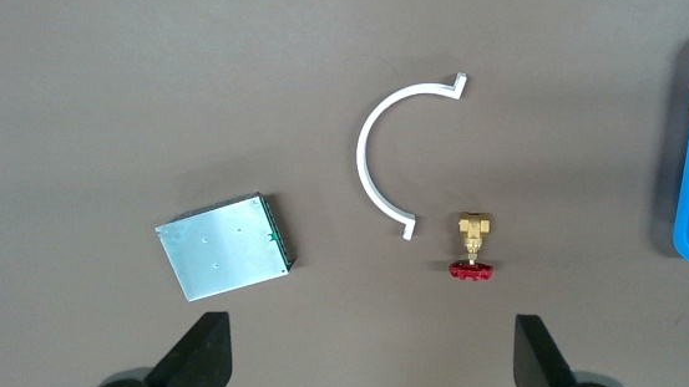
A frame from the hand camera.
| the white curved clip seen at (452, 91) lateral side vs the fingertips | Right. |
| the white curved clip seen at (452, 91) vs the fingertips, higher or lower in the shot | Higher. |
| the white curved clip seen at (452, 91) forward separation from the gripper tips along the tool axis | 36.8 cm. |
